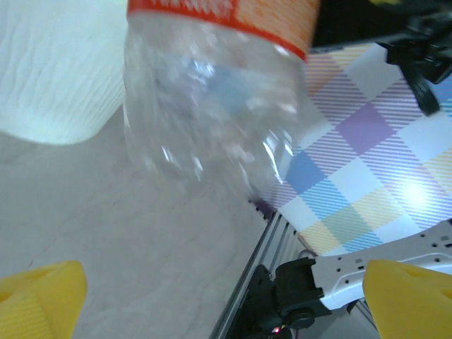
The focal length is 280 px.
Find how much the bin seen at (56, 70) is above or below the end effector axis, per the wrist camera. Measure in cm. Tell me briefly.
Roughly 3.8cm up.
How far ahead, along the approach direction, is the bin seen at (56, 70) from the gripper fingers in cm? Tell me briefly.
About 25.1cm.
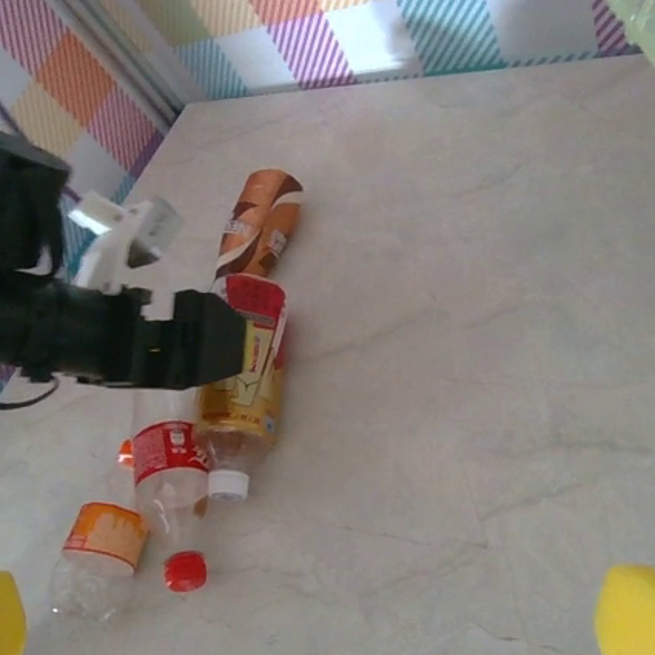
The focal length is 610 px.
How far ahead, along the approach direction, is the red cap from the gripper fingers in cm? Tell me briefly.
About 25.7cm.
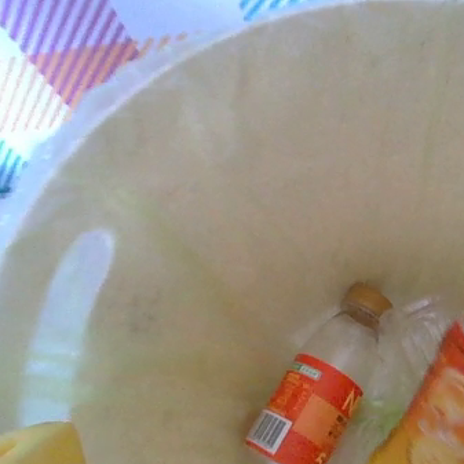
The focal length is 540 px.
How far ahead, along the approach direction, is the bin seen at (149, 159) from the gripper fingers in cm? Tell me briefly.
About 14.1cm.
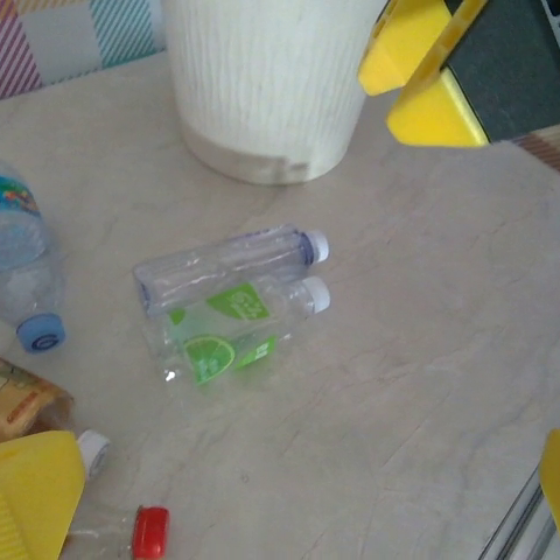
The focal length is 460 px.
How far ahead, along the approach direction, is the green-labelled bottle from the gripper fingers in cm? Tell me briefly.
About 23.3cm.
